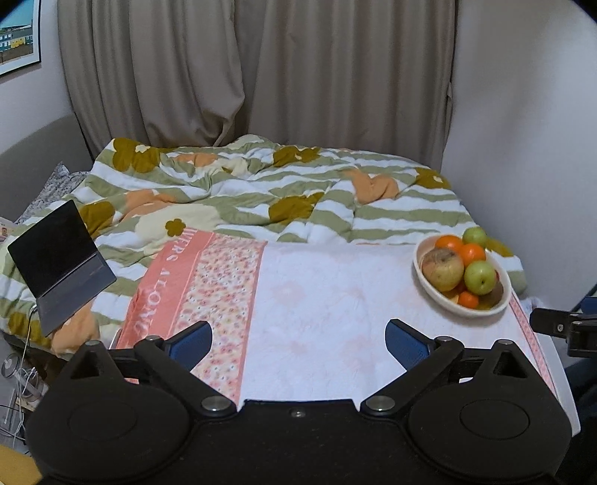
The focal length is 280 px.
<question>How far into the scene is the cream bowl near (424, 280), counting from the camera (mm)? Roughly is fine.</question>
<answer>Approximately 403 millimeters.</answer>
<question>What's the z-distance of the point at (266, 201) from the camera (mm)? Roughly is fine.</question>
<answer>Approximately 940 millimeters.</answer>
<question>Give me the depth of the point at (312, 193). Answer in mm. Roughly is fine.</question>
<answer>Approximately 1003 millimeters.</answer>
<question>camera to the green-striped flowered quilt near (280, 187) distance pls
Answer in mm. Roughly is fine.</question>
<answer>Approximately 1036 millimeters.</answer>
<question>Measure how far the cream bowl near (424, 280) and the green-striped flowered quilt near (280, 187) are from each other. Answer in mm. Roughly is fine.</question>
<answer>Approximately 753 millimeters.</answer>
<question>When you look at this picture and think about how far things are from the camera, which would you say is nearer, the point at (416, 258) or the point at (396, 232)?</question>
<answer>The point at (416, 258).</answer>
